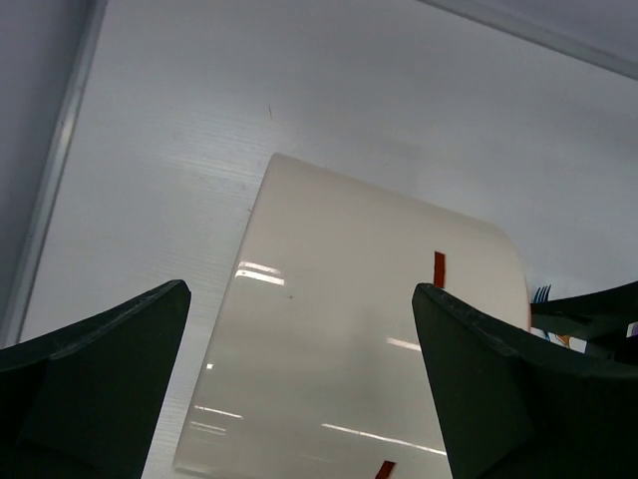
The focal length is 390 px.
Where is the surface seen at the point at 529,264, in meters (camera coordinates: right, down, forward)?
(0.278, 0.025, 0.501)

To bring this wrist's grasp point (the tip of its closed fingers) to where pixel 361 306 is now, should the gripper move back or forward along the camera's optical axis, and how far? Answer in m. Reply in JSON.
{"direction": "forward", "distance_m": 0.050}

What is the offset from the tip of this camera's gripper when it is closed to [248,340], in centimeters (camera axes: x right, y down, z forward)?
(-2.6, 2.9, 3.8)

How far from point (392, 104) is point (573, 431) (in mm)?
464

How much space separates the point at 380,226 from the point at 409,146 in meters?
0.291

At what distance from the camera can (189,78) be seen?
43.1 cm

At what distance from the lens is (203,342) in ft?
1.382

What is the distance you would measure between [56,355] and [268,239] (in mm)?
127

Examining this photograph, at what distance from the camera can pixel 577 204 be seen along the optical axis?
51.9cm

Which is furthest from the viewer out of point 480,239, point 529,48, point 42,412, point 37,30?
point 529,48

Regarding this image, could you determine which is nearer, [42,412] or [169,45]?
[42,412]

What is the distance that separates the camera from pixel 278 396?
0.188 m

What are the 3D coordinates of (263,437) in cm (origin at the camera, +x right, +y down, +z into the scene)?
(-2.5, 9.3, 18.9)

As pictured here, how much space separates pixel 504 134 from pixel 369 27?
22.0 cm

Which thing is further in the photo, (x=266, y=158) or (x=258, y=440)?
(x=266, y=158)

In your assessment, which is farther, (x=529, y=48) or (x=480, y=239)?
(x=529, y=48)

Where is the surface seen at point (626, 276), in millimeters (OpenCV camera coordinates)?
(428, 43, 528)

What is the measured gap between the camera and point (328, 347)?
0.193m

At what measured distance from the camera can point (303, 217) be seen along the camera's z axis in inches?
8.16

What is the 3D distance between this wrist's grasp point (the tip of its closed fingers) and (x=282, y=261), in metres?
0.048

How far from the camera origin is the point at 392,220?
225 millimetres

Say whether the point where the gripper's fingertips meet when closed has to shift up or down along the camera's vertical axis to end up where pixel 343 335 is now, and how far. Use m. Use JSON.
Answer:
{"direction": "down", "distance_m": 0.028}

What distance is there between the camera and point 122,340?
0.098 meters

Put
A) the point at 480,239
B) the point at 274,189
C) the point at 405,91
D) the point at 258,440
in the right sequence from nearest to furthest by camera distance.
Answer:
the point at 258,440 < the point at 274,189 < the point at 480,239 < the point at 405,91

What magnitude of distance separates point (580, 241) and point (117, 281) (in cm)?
57.7

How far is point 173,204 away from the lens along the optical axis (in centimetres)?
42.2

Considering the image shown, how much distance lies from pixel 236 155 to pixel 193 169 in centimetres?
5.0
